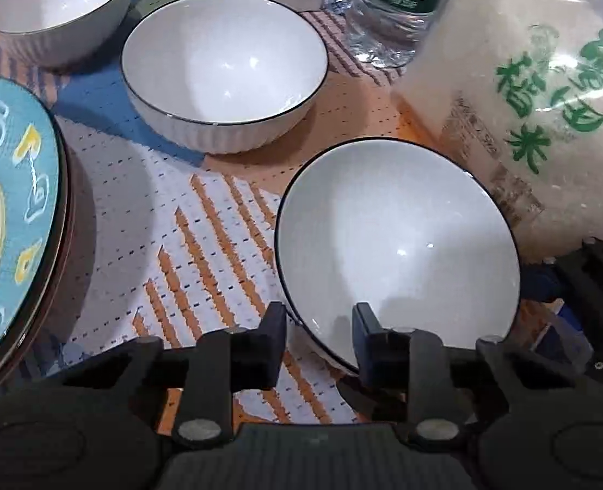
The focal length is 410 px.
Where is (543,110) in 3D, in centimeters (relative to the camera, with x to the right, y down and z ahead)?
(11.5, -6.2, 16.1)

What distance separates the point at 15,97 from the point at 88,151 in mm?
62

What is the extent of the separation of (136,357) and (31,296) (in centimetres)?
8.9

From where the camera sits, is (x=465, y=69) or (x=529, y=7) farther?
(x=465, y=69)

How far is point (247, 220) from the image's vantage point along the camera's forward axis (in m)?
0.228

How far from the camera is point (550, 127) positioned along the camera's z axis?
0.162 meters

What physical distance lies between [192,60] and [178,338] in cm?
17.5

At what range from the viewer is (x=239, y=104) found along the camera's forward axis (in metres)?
0.254

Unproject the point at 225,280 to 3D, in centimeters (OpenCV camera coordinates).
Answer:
(-4.0, 1.9, 21.1)

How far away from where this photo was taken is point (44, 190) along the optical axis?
0.549ft

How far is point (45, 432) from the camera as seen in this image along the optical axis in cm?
5.5

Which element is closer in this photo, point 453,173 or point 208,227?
point 453,173

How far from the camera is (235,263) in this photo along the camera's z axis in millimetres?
216

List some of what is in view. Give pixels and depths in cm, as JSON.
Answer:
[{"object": "tablecloth", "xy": [179, 230], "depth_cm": 21.6}, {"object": "rice bag", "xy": [576, 99], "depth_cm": 15.2}]

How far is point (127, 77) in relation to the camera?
0.186 m

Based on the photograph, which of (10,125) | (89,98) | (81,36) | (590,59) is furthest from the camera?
(89,98)

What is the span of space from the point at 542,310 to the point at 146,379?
247mm

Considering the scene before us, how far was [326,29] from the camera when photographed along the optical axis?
12.55 inches
